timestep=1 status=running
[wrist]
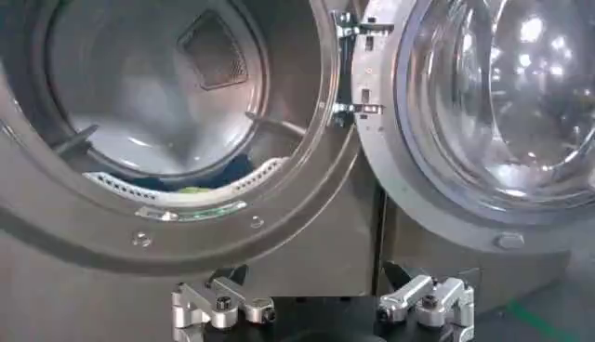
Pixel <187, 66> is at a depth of 0.275m.
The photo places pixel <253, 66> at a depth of 0.285m.
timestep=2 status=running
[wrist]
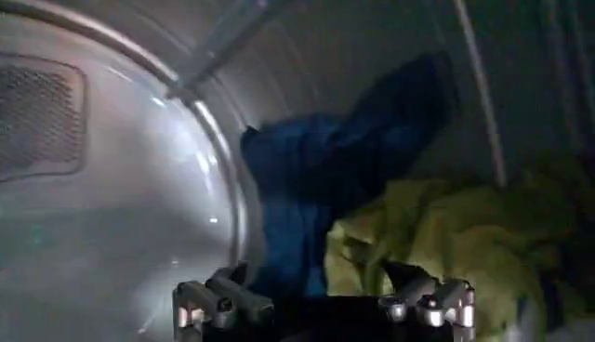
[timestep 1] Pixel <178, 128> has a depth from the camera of 0.279m.
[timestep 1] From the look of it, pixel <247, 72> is 0.286m from the camera.
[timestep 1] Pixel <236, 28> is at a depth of 0.276m.
